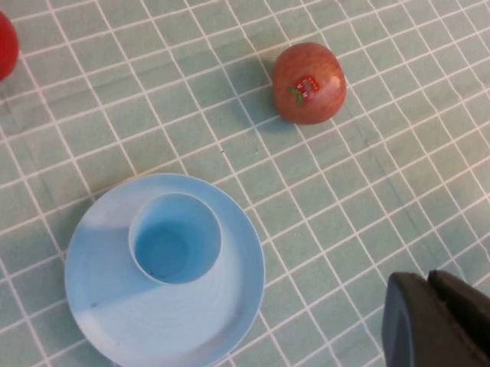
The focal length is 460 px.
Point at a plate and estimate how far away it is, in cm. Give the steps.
Position in the image: (230, 306)
Edges: (64, 270), (264, 270)
Size in the image = 264 − 64 = 200 px
Physical size ≈ 18.2 cm
Depth = focal length × physical size / size in the image = 460 × 18.2 / 200 = 41.9 cm
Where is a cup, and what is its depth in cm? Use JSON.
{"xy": [174, 237], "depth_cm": 43.6}
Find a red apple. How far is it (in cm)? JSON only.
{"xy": [5, 43], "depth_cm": 41.3}
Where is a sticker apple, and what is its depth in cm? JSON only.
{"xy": [308, 82], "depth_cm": 46.6}
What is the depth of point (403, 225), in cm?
52.4
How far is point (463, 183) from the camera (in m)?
0.564
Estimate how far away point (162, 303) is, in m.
0.425
